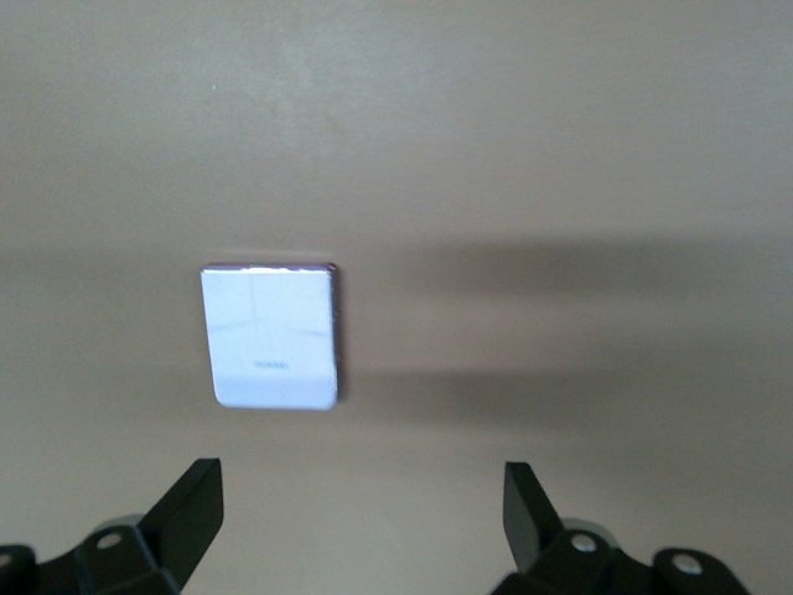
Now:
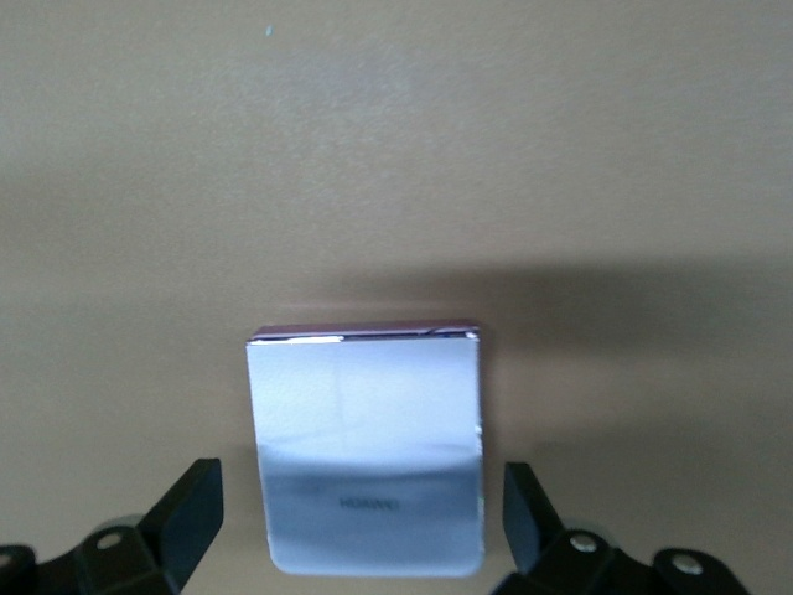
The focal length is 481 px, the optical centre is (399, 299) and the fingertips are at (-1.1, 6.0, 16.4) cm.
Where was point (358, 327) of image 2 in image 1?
[272, 265]
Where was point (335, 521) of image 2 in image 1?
[251, 374]
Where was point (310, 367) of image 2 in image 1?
[238, 287]
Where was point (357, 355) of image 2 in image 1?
[262, 281]
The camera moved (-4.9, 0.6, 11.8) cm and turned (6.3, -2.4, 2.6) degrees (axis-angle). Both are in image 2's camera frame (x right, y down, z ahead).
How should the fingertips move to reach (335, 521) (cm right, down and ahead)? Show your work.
Match in image 1: (251, 374)
Lens distortion: small
Without the rotation = (251, 374) rotated by (-6.3, 2.4, -2.6) degrees = (274, 434)
Disparity in y = 434 - 521 = -87 px
Pixels from centre = 434 - 299 = 135 px
Depth = (focal length · move down - pixels from centre · move ahead) / disparity = (481 · 0.6 - 135 · 11.8) / (-87) = (288.6 - 1593) / (-87) = -1304.4 / (-87) = 15.0 cm
Right of the camera = (x - centre x) · depth / focal length = (335 - 399) · 15.0 / 481 = -2.0 cm
Down from the camera = (y - centre y) · depth / focal length = (521 - 299) · 15.0 / 481 = 6.9 cm
From the fingertips = (right, down, depth) - fingertips = (-2.0, 6.9, 15.0) - (-1.1, 6.0, 16.4) = (-0.9, 0.9, -1.4) cm
Would closing now pinch that exact spot? yes
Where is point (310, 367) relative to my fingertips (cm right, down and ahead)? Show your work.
Match in image 1: (238, 287)
Lens distortion: small
Without the rotation = (238, 287) rotated by (-6.3, 2.4, -2.6) degrees = (260, 347)
Disparity in x = 260 - 310 = -50 px
Pixels from centre = 260 - 399 = -139 px
Depth = (focal length · move right - pixels from centre · move ahead) / disparity = (481 · (-4.9) - (-139) · 11.8) / (-50) = (-2356.9 - (-1640.2)) / (-50) = -716.7 / (-50) = 14.3 cm
Right of the camera = (x - centre x) · depth / focal length = (310 - 399) · 14.3 / 481 = -2.6 cm
Down from the camera = (y - centre y) · depth / focal length = (367 - 299) · 14.3 / 481 = 2.0 cm
From the fingertips = (right, down, depth) - fingertips = (-2.6, 2.0, 14.3) - (-1.1, 6.0, 16.4) = (-1.5, -4.0, -2.1) cm
Would closing now pinch that exact spot? no
